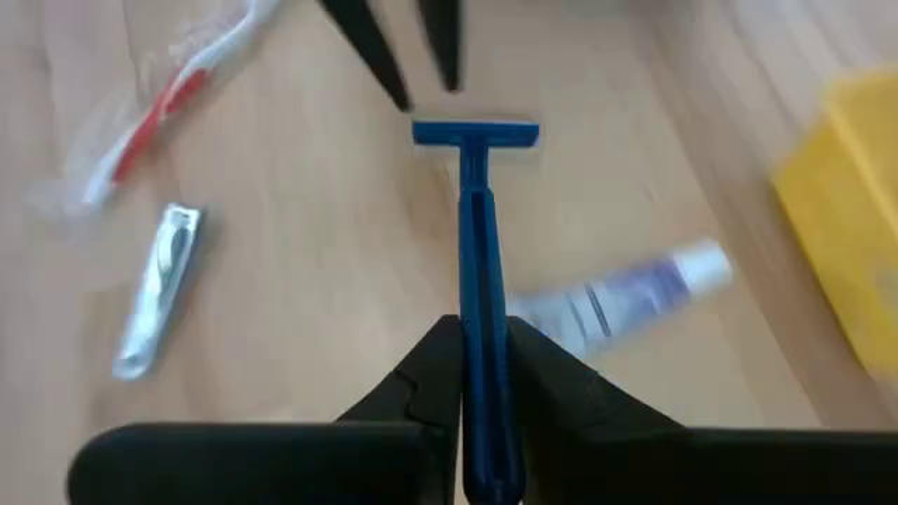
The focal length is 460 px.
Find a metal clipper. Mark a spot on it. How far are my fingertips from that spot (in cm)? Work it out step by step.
Where the fingertips would meet: pixel (490, 331), depth ~ 10.9 cm
Metal clipper: pixel (148, 286), depth ~ 20.0 cm
Forward = object depth - fingertip depth = 20.0 - 10.9 = 9.1 cm
Right of the fingertips ~ -14.3 cm
Down from the fingertips ~ -0.4 cm
Distance = sqrt(forward**2 + right**2 + down**2) = sqrt(9.1**2 + (-14.3)**2 + (-0.4)**2) = 17.0 cm
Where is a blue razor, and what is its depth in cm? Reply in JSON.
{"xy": [477, 240], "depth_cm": 11.3}
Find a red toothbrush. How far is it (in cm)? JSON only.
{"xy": [167, 97], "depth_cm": 22.6}
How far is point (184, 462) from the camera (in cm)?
3.4
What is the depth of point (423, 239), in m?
0.206
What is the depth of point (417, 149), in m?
0.217
